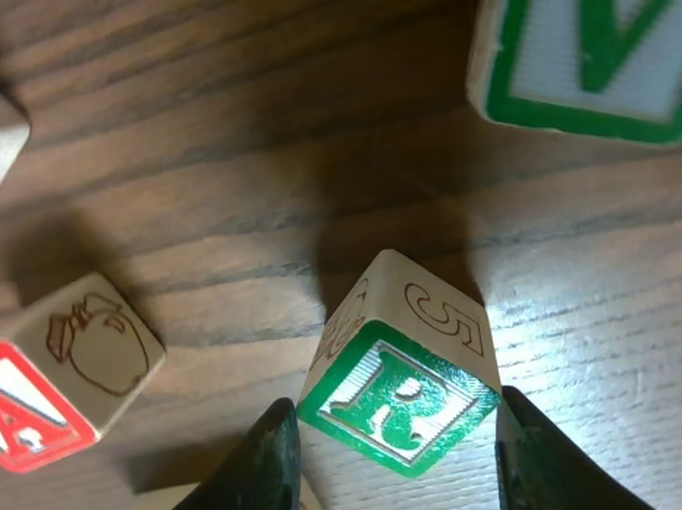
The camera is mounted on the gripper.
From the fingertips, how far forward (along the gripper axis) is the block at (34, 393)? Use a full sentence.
Moving straight along its axis, the tool tip reaches the level of the block at (34, 393) after 0.005 m.
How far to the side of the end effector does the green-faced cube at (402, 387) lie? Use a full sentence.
Laterally, the green-faced cube at (402, 387) lies away from the gripper tips by 0.003 m to the right.
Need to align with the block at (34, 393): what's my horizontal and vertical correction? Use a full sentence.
Lining up the fingers on the block at (34, 393) means moving them 0.073 m to the left and 0.006 m up.
